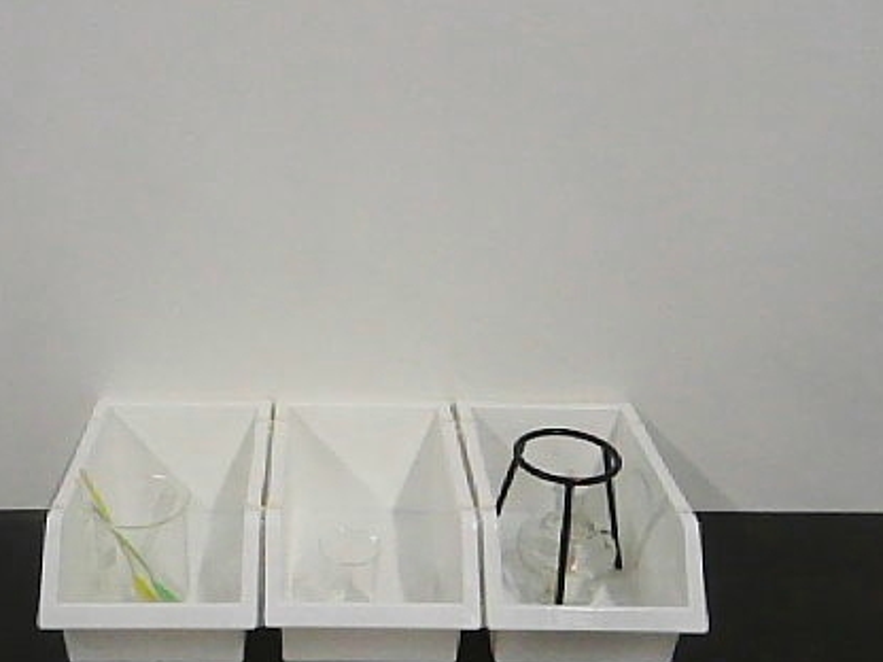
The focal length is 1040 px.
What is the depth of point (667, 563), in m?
0.785
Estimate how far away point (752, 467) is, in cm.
95.3
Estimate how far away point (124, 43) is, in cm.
79.8
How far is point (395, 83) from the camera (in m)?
0.811
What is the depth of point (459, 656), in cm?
76.8
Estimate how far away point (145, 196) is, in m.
0.845
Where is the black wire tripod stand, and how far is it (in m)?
(565, 457), 0.920 m
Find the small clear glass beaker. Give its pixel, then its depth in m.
(347, 554), 0.885 m
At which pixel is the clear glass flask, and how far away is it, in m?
(535, 518), 0.947 m
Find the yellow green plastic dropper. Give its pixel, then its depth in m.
(147, 580), 0.840 m
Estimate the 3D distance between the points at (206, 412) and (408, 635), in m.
0.278
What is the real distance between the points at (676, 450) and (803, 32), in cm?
36.2
